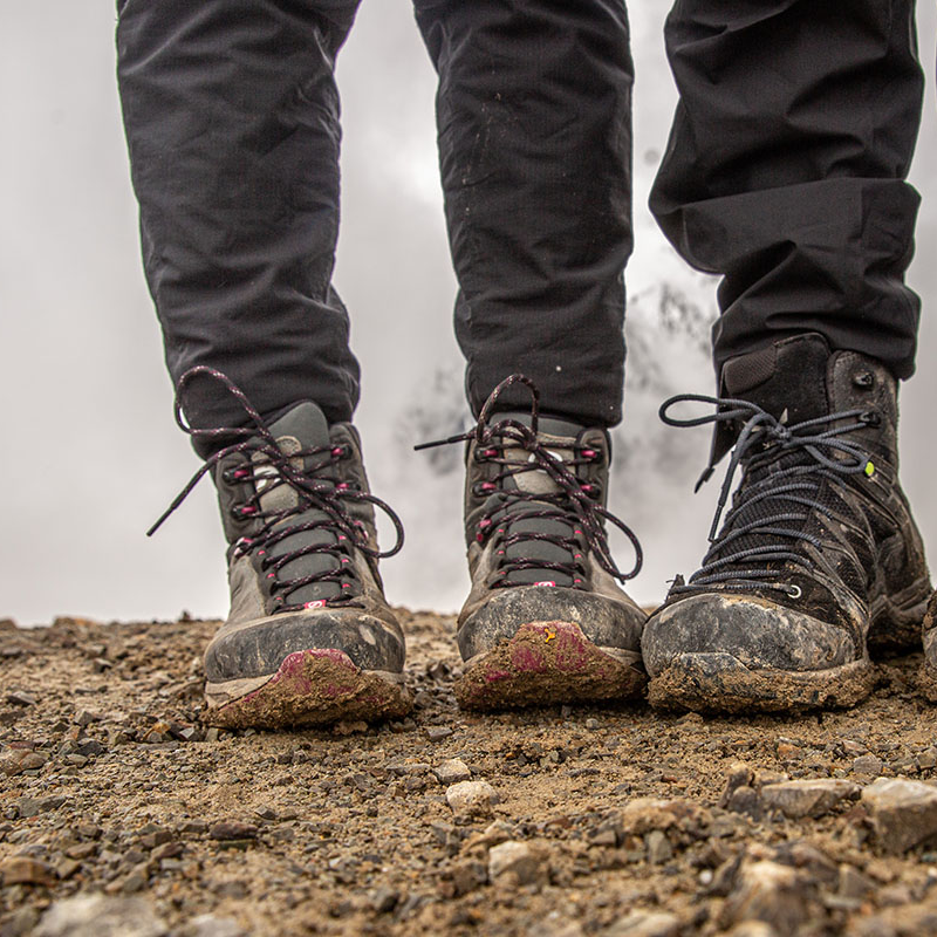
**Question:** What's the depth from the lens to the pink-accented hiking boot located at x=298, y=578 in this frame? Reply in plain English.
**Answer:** Somewhere near 65.1 cm.

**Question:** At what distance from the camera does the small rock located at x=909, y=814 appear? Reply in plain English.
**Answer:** 41.5 cm from the camera.

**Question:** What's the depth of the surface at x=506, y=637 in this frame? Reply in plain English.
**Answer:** It's roughly 61.8 cm from the lens.

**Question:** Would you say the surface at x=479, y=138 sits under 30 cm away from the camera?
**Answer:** no

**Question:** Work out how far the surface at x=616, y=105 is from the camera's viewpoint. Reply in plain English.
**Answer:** I'd estimate 74.1 cm.

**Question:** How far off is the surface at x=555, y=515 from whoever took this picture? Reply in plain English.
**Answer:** Its depth is about 67.5 cm.

